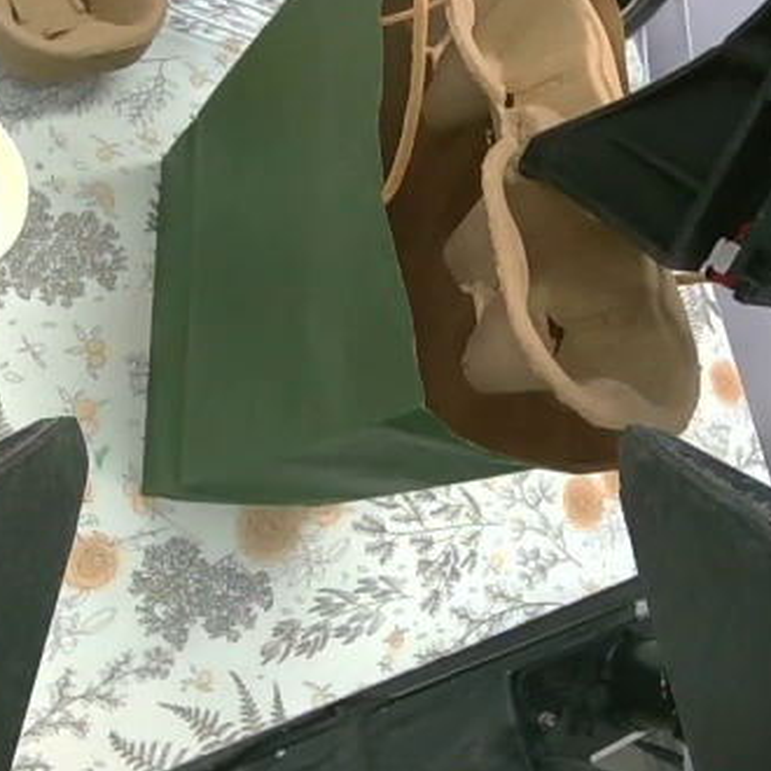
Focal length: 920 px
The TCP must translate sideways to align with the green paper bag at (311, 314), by 2 cm left.
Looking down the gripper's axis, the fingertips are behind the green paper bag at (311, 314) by 15 cm.
